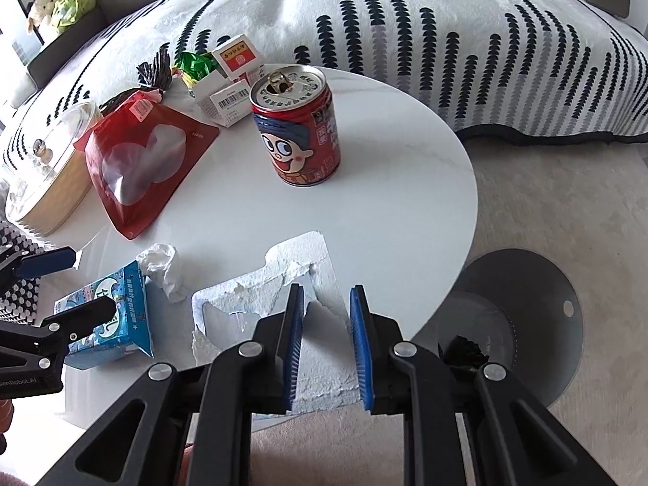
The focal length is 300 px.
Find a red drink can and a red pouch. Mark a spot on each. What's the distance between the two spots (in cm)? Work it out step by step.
Red drink can: at (293, 110), depth ≈ 19.3 cm
Red pouch: at (141, 150), depth ≈ 26.6 cm
Difference across the image ≈ 17.5 cm
Depth difference = 26.6 − 19.3 = 7.3 cm
Distance = √(difference across the image² + depth difference²) = √(17.5² + 7.3²) = 19.0 cm
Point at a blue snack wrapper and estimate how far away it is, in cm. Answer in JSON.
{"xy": [128, 332], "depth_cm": 17.6}
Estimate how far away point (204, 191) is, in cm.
28.2
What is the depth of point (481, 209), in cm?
66.5
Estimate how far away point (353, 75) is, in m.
0.34
